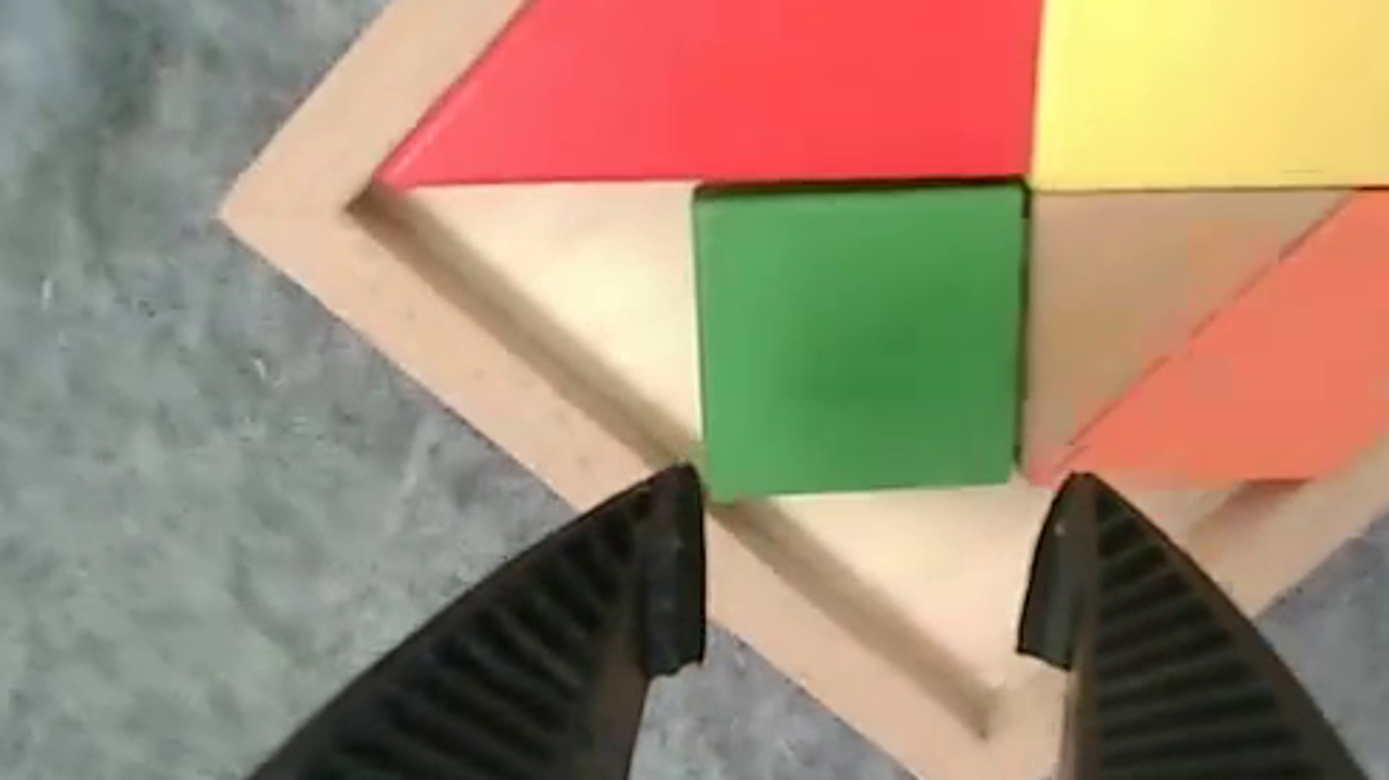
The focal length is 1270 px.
need width of the green square
A rough figure will do. Write numbers in words. Answer: four centimetres
Checking: how far is the green square near (863, 341) from the square wooden tray near (330, 231)? A rough figure will do. Write numbers in words. Answer: six centimetres
